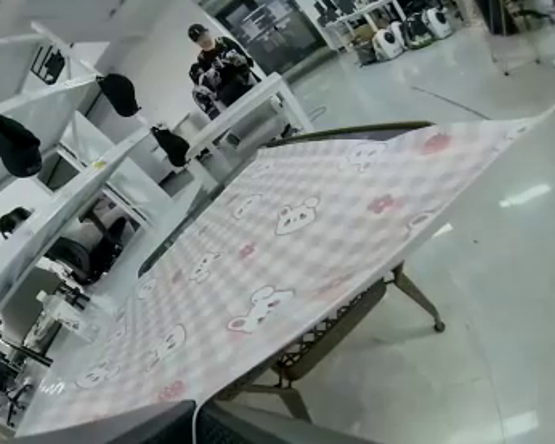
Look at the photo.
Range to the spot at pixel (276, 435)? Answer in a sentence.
The image puts the spot at pixel (276, 435) at a depth of 6 cm.
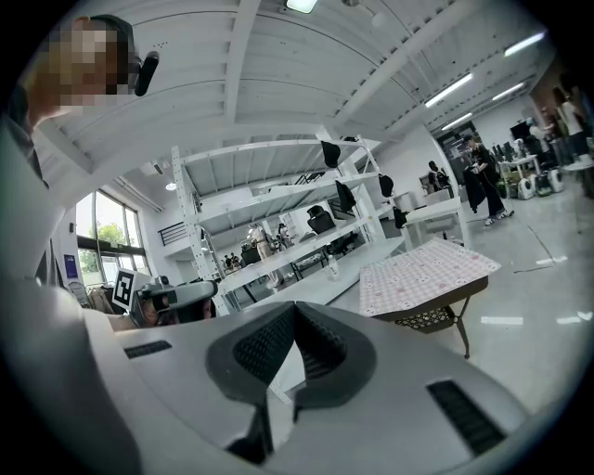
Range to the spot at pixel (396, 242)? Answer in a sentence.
The image puts the spot at pixel (396, 242) at a depth of 143 cm.
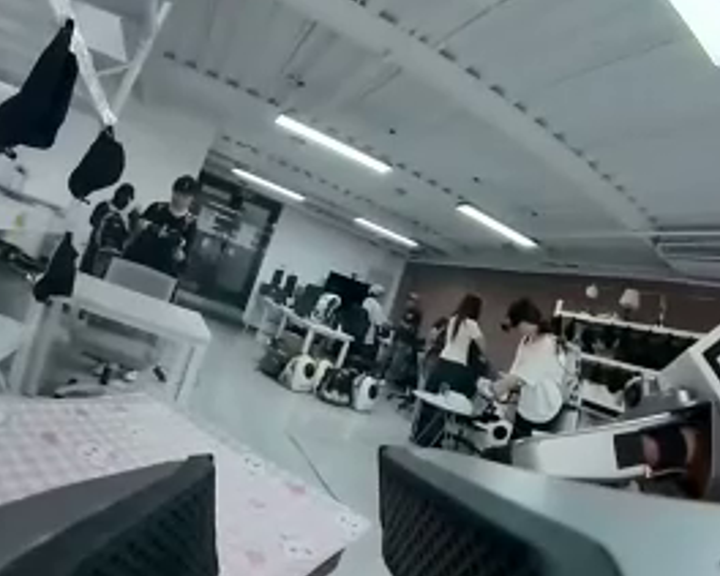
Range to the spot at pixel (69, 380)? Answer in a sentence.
The image puts the spot at pixel (69, 380) at a depth of 203 cm.
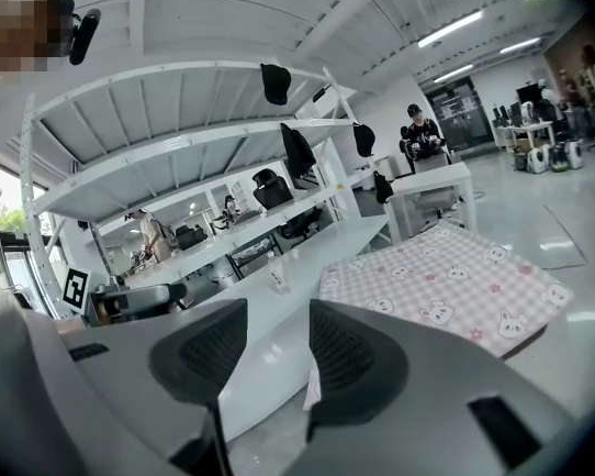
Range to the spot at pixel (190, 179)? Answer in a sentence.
The image puts the spot at pixel (190, 179) at a depth of 93 cm.
